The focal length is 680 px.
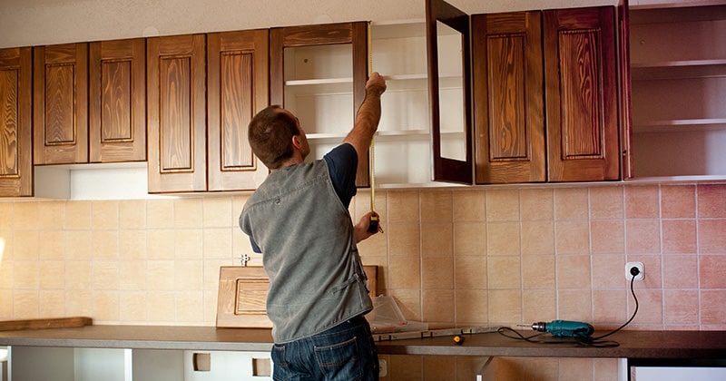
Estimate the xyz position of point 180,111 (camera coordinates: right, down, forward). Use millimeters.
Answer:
(-803, -349, 2979)

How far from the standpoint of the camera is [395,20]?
2.91 metres

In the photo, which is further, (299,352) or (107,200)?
(107,200)

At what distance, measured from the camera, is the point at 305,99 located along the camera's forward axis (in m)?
3.17

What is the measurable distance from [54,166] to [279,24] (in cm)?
126

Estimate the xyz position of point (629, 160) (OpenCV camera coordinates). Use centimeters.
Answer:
(100, -11, 254)

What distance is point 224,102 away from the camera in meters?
2.94

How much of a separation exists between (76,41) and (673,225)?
2.97m

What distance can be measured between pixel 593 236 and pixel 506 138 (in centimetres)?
62

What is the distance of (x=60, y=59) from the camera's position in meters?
3.10

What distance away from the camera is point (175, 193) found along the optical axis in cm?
300

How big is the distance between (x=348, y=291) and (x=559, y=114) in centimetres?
117

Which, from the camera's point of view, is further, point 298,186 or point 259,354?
point 259,354

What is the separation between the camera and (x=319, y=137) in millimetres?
2891

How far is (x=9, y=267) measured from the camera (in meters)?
3.44

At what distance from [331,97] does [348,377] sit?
143cm

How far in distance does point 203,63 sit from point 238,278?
990 millimetres

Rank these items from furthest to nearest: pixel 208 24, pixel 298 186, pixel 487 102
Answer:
pixel 208 24 → pixel 487 102 → pixel 298 186

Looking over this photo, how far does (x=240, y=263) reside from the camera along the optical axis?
3.20 metres

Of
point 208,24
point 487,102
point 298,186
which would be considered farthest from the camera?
point 208,24

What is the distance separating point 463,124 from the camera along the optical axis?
287cm

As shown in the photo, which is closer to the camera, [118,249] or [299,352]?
[299,352]

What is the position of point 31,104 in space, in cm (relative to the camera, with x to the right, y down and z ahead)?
(-153, -39, 312)
